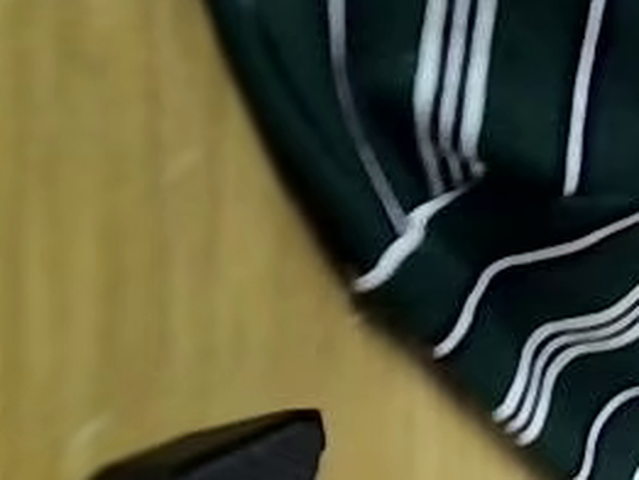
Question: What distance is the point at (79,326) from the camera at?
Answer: 11.0 cm

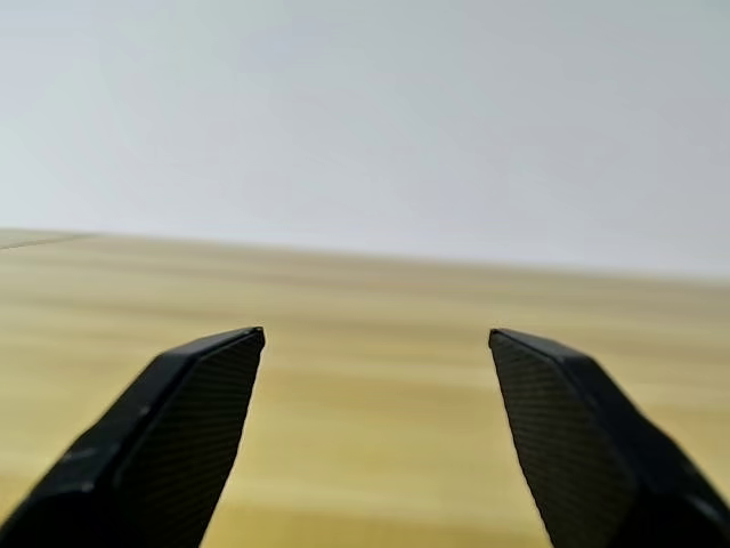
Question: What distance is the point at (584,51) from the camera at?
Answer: 46.0 cm

